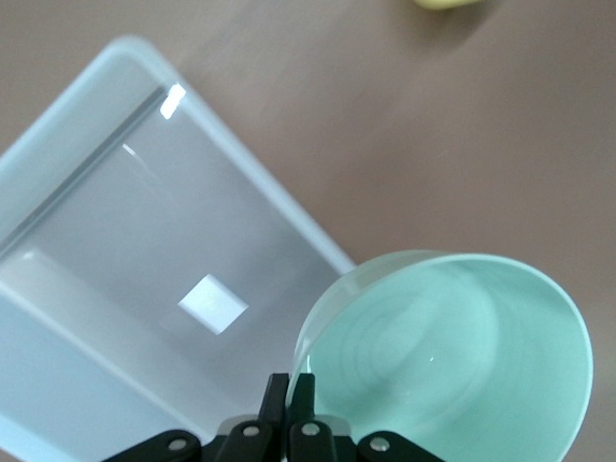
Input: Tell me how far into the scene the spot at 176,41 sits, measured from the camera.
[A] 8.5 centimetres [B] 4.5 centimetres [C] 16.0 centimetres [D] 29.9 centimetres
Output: [D]
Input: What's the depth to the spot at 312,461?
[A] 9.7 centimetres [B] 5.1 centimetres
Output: [A]
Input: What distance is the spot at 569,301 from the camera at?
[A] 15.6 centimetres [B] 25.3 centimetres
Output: [A]
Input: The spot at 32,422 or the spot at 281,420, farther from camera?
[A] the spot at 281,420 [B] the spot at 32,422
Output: [B]
